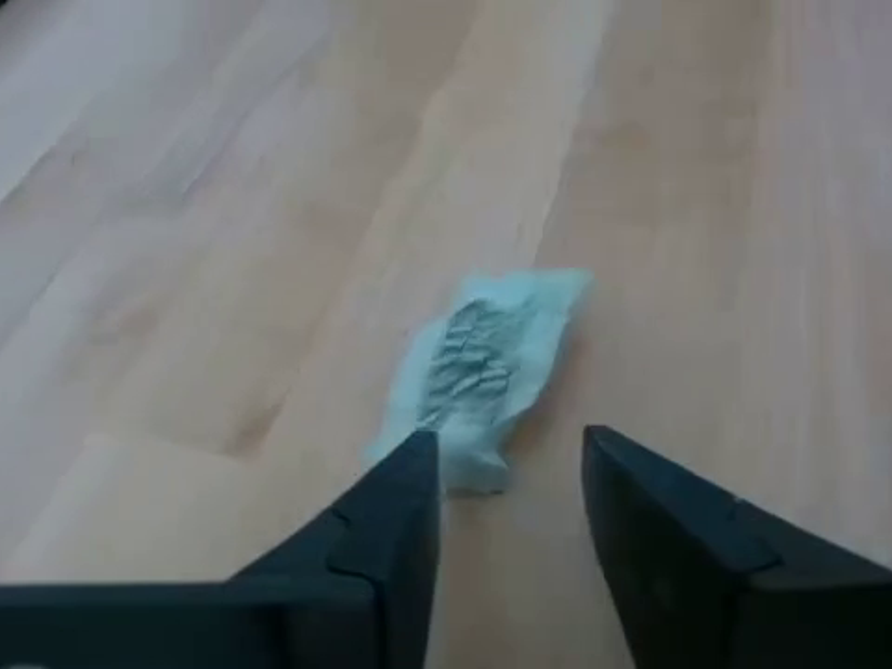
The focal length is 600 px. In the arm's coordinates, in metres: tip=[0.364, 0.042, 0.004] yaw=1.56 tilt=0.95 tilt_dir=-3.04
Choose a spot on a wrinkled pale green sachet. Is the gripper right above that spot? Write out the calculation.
Wrinkled pale green sachet: pixel (485, 365)
Going straight down, the gripper lands at: (510, 465)
Error right in the picture ≈ -0.003 m
Error up in the picture ≈ 0.020 m
Picture right, in the arm's axes = (cos(yaw), sin(yaw)) = (cos(1.56), sin(1.56)) = (0.011, 1.000)
Picture up, in the arm's axes = (-sin(yaw), cos(yaw)) = (-1.000, 0.011)
Move = error right × picture right + error up × picture up = -0.003 × (0.011, 1.000) + 0.020 × (-1.000, 0.011) = (-0.020, -0.003) m
New position = tip + move = (0.364, 0.042) + (-0.020, -0.003) = (0.344, 0.039) m
Length of the move = √((-0.020)² + (-0.003)²) = 0.02022 m
Lined up (within 0.02 m)? 0.02022 ≥ 0.02, so no
